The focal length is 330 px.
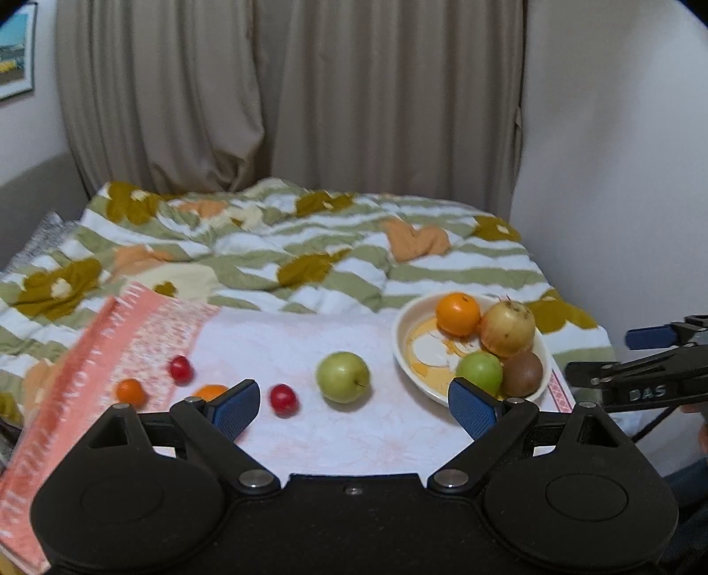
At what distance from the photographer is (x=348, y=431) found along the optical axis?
31.5cm

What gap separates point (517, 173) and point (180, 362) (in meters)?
1.424

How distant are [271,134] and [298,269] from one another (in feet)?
2.601

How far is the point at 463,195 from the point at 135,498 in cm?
165.0

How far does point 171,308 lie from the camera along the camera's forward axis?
473mm

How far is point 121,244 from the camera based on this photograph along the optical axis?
883 mm

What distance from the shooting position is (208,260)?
868mm

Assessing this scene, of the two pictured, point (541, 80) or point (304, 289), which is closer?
point (304, 289)

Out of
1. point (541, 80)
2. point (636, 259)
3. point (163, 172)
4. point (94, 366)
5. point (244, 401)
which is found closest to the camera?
point (244, 401)

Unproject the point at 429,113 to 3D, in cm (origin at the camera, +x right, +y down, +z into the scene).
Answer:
(32.1, -83.3, 120.9)

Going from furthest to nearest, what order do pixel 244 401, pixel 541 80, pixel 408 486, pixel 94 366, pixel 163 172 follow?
pixel 163 172 > pixel 541 80 > pixel 94 366 > pixel 244 401 > pixel 408 486

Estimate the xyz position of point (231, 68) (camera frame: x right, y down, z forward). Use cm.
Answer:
(-47.8, -93.8, 97.2)

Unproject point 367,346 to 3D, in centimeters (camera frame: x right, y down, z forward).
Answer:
(1.7, 4.7, 41.0)

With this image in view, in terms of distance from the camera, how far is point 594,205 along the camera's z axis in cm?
77.6

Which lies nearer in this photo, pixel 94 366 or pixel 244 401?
pixel 244 401

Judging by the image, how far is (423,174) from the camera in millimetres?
1411

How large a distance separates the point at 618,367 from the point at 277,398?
297 millimetres

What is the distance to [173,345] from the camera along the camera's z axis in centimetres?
39.4

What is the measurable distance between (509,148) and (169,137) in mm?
1470

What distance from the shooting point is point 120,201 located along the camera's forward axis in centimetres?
92.6

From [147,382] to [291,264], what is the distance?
555mm

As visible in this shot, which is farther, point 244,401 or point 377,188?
point 377,188

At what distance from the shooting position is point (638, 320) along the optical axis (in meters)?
0.622
